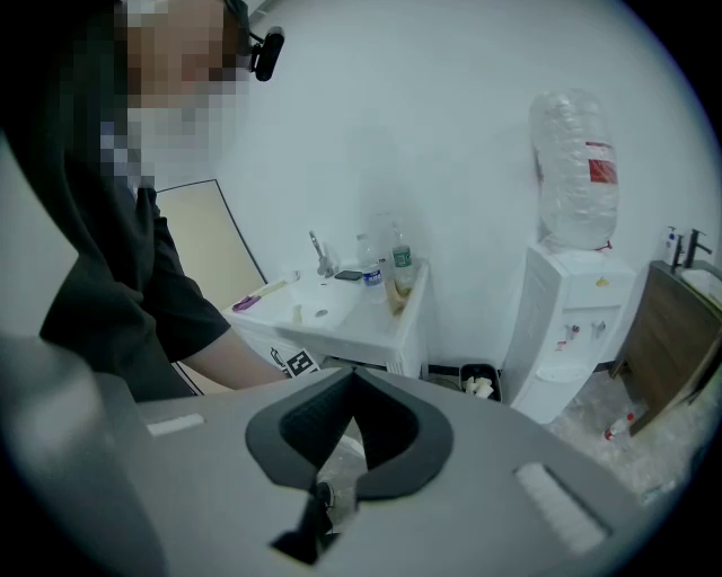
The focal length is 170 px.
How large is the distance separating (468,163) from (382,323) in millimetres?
627

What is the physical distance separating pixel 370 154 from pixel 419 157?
0.649 feet

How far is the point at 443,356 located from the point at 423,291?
63.6 cm

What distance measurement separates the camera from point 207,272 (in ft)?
3.317

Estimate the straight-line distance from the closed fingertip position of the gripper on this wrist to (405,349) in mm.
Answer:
301

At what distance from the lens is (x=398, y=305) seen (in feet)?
1.522

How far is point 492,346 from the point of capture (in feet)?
2.464

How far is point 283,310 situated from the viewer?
0.948 metres

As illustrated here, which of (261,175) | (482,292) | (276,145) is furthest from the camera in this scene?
(261,175)

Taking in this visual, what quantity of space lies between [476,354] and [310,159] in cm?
136.2

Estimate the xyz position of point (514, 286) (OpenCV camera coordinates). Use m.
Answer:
(0.665, 0.011, 0.580)

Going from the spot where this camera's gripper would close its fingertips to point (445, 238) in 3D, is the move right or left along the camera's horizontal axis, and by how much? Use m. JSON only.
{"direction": "right", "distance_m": 0.354}

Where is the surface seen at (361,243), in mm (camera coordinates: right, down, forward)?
(6, -121, 499)

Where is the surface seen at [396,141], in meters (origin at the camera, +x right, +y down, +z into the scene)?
(0.142, -0.550, 0.534)

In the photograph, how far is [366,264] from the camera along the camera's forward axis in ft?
1.662

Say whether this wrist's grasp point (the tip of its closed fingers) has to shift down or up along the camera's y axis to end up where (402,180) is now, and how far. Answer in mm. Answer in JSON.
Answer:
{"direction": "up", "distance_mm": 463}

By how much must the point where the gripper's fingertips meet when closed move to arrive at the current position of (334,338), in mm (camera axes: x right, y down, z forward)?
(-54, 80, 297)

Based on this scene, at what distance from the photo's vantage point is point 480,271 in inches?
24.74

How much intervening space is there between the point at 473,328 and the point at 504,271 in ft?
1.098

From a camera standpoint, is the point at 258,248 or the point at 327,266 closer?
the point at 327,266

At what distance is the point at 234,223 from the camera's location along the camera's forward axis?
47.70 inches

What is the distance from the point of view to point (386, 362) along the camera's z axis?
0.350 meters

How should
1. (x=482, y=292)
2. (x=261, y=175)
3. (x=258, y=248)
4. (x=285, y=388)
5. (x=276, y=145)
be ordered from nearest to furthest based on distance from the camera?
(x=285, y=388), (x=482, y=292), (x=276, y=145), (x=261, y=175), (x=258, y=248)

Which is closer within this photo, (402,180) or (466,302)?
(402,180)

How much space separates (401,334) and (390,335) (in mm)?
26

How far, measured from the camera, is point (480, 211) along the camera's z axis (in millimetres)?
529

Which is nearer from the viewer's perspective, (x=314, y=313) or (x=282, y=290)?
(x=314, y=313)
